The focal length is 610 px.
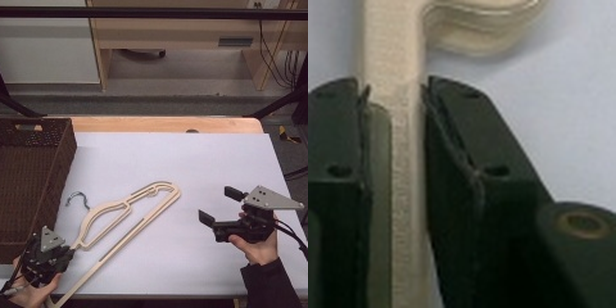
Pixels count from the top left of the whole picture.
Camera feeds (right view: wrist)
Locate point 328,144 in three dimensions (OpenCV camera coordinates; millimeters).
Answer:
(-18, -1, 81)

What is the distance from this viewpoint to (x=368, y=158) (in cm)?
9.0

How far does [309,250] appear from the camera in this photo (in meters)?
0.065

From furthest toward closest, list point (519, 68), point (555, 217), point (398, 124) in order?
point (519, 68) → point (398, 124) → point (555, 217)

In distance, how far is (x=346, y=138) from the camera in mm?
83

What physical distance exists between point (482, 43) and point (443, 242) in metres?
0.041

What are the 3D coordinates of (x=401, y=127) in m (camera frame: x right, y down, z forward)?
(-0.010, -0.004, 0.096)

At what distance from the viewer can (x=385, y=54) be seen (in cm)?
9.8

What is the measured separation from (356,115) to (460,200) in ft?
0.067

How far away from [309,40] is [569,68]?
0.054 m

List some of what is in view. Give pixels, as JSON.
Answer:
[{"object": "stacked cream plastic coat hangers", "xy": [396, 40]}]

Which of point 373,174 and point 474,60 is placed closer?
point 373,174

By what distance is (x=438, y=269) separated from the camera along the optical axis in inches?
3.56

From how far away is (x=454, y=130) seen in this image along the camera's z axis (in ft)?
0.285

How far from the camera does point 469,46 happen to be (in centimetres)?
11.3

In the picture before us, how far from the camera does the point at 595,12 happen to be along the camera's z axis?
135 millimetres

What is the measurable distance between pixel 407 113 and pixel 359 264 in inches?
1.08

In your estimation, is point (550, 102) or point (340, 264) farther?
point (550, 102)
